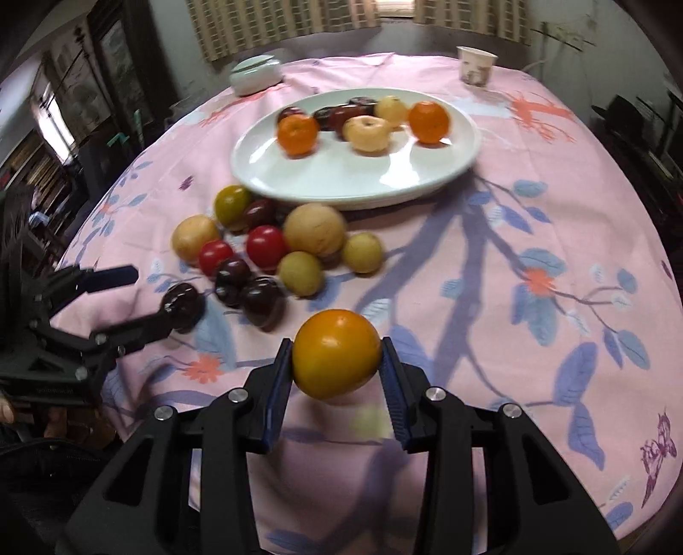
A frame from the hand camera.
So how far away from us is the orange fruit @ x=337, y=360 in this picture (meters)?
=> Depth: 0.095 meters.
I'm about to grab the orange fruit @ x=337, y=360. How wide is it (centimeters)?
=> Close to 3.8 centimeters.
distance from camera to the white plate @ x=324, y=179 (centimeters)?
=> Close to 22.7 centimeters.
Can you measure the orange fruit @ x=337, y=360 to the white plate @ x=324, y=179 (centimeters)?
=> About 17.9 centimeters, straight-line.
